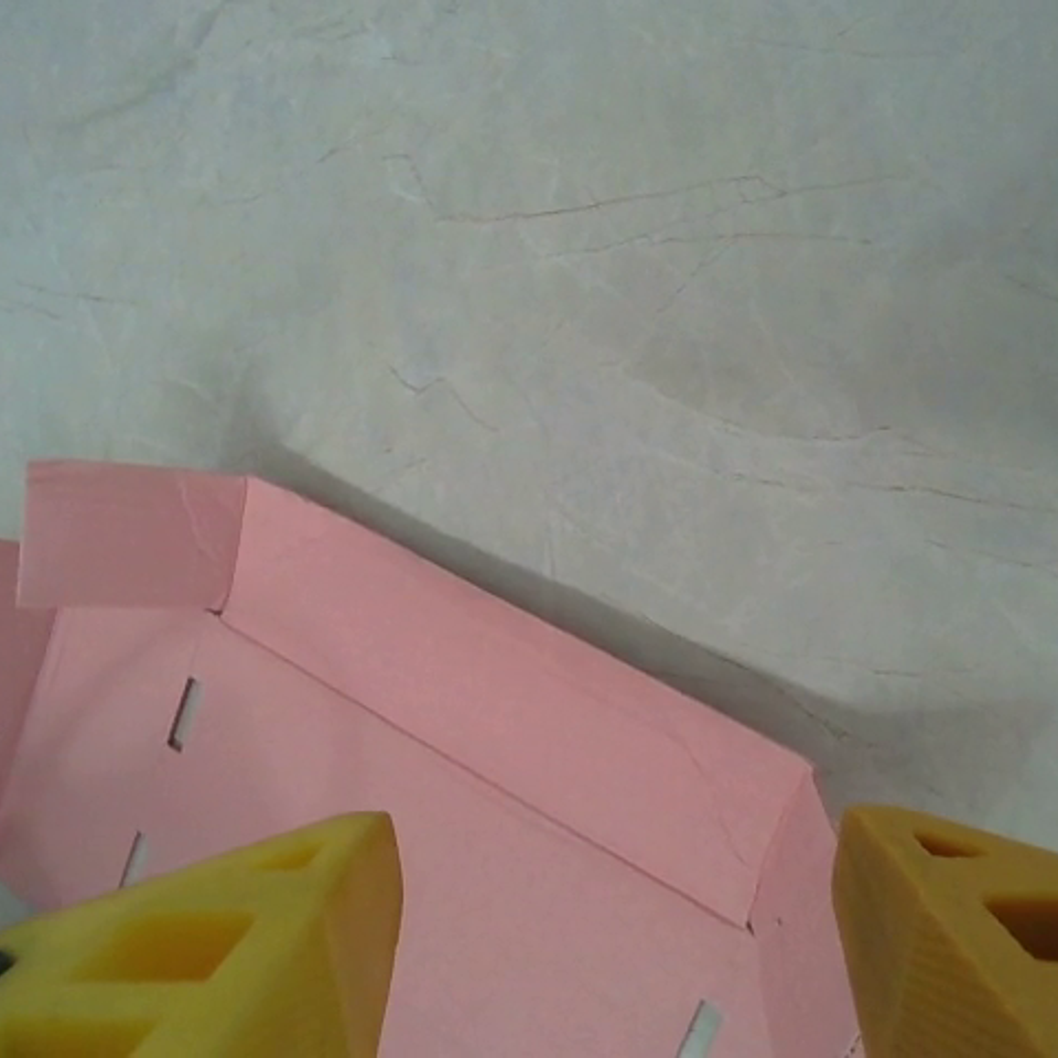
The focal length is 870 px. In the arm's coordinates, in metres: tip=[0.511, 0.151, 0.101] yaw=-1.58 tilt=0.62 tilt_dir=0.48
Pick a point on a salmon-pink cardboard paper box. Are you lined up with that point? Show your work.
Salmon-pink cardboard paper box: at (206, 666)
Spot straight below the gripper: (744, 740)
Error right in the picture ≈ -0.138 m
Error up in the picture ≈ 0.012 m
Picture right, in the arm's axes = (cos(yaw), sin(yaw)) = (cos(-1.58), sin(-1.58)) = (-0.009, -1.000)
Picture up, in the arm's axes = (-sin(yaw), cos(yaw)) = (1.000, -0.009)
Move = error right × picture right + error up × picture up = -0.138 × (-0.009, -1.000) + 0.012 × (1.000, -0.009) = (0.013, 0.138) m
Target = tip + move = (0.511, 0.151) + (0.013, 0.138) = (0.524, 0.289) m
Distance to move = √(0.013² + 0.138²) = 0.139 m
Lined up (within 0.02 m)? 0.139 ≥ 0.02, so no
